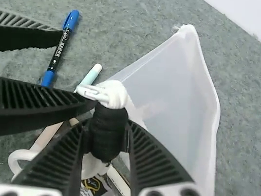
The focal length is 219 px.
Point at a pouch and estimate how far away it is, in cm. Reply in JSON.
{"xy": [175, 94], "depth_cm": 30.5}
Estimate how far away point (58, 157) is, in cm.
9.3
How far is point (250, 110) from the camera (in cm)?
31.9
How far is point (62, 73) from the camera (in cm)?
28.1
